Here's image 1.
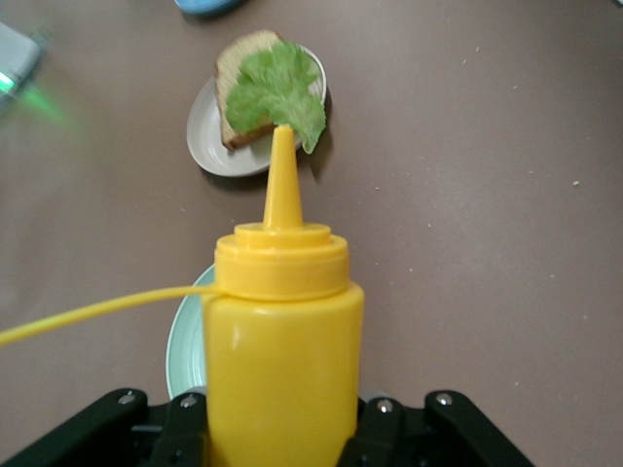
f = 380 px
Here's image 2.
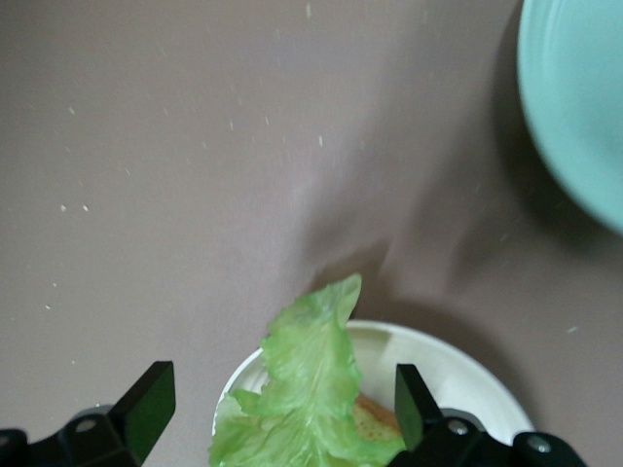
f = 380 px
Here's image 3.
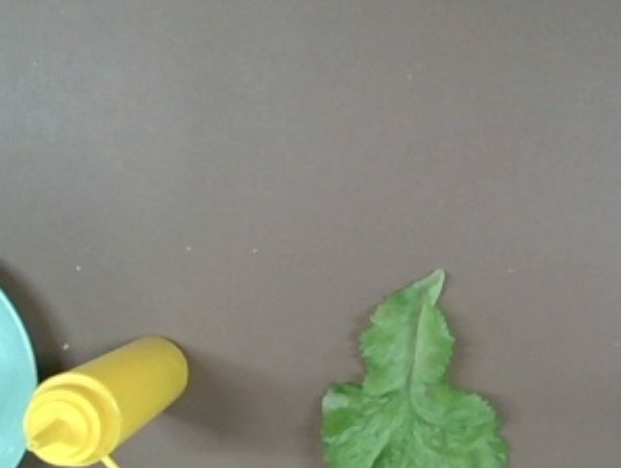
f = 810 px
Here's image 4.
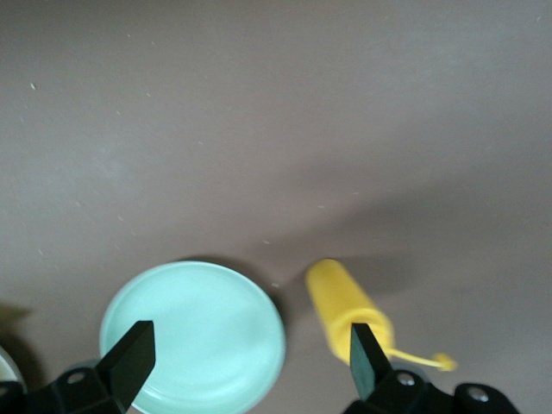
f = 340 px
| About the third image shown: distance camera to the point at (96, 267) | 540 millimeters. |
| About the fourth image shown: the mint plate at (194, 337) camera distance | 388 millimeters. |
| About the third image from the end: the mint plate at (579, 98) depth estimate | 174 millimeters. |
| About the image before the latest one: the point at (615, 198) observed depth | 503 millimeters. |
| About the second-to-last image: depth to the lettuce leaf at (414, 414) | 510 millimeters. |
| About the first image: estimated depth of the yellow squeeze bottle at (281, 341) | 92 millimeters. |
